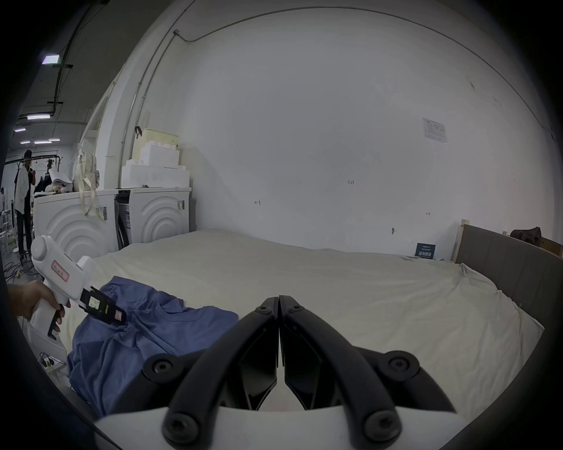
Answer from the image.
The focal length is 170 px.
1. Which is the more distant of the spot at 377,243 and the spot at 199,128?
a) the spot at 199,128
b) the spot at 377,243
a
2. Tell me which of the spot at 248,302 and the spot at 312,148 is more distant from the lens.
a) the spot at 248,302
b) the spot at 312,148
b
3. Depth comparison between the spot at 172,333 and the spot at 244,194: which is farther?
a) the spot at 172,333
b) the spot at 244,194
b
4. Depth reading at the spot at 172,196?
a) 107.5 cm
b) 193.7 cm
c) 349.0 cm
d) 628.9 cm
a
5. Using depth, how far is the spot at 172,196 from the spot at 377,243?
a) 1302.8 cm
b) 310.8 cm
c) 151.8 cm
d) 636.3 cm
c
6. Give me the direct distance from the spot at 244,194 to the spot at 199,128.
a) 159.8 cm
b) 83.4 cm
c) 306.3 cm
b
